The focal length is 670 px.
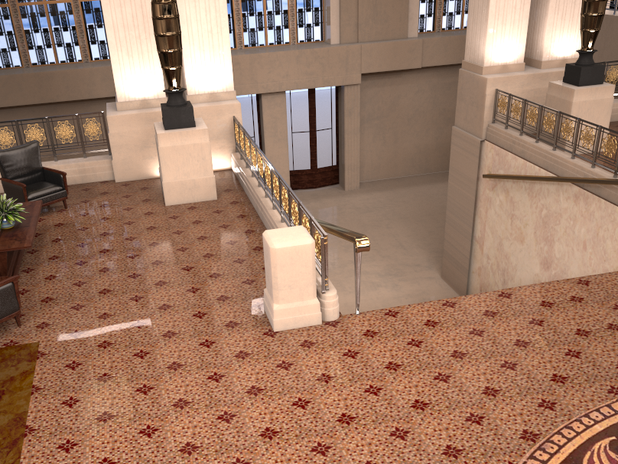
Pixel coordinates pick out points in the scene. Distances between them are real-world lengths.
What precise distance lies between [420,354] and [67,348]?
9.98 feet

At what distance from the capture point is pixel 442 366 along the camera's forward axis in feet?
17.5

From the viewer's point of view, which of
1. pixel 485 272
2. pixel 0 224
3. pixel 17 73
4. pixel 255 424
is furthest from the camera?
pixel 17 73

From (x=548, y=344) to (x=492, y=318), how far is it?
23.2 inches

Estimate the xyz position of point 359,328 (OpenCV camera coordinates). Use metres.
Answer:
(0.44, 0.85, 5.93)

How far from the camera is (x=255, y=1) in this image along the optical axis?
17214 millimetres

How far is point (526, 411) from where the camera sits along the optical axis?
4.76 m

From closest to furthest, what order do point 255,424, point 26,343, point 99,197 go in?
point 255,424 < point 26,343 < point 99,197

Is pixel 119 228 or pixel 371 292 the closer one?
pixel 119 228

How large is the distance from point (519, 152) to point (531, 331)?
5313mm

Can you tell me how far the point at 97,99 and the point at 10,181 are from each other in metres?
8.42

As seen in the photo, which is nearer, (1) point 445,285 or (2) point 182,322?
(2) point 182,322

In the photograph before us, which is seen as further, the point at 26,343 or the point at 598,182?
the point at 598,182

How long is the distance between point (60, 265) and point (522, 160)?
22.3 feet

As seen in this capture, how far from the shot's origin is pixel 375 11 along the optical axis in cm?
1740

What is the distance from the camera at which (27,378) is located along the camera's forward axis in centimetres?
534

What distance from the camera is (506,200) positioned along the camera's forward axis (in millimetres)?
10944

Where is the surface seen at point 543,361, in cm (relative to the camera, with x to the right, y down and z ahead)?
(187, 103, 536)

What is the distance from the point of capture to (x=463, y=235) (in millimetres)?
12372

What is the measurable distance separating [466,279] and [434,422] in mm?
8017

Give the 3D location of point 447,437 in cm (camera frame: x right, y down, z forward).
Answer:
(95, 140, 452)

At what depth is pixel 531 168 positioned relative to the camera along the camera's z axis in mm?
10174

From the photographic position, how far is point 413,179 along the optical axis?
1928 cm
